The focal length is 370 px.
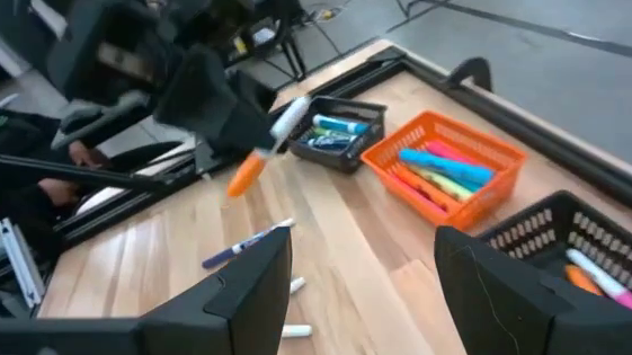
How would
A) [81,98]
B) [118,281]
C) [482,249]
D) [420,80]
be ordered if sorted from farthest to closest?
[420,80]
[118,281]
[81,98]
[482,249]

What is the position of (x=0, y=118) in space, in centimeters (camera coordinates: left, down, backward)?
(93.2, -17.3, -110.0)

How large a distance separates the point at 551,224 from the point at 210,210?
1.546ft

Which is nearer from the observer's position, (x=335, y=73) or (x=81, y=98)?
(x=81, y=98)

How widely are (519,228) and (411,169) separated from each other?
0.534 feet

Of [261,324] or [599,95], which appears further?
[599,95]

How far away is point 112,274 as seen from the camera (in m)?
0.572

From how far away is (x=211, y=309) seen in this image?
61mm

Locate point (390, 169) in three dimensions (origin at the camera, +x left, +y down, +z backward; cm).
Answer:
(-9.6, -1.0, -47.0)

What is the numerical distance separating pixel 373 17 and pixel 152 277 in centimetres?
331.7

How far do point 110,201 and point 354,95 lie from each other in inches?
19.94

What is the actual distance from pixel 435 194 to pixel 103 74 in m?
0.333

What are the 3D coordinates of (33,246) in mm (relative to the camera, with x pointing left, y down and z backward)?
(489, 119, -644)

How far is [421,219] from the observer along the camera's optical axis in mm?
415

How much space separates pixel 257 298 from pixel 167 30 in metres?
0.257

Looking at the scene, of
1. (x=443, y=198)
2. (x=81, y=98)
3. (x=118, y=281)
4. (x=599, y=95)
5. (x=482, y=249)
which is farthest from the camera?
(x=599, y=95)

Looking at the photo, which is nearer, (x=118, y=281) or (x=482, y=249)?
(x=482, y=249)

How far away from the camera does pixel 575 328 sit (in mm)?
53

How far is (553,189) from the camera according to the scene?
1.225ft

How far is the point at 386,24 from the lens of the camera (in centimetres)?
309.8

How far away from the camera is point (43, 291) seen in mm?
608

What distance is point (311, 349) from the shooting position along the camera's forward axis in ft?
1.162

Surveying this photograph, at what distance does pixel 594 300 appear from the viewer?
61mm
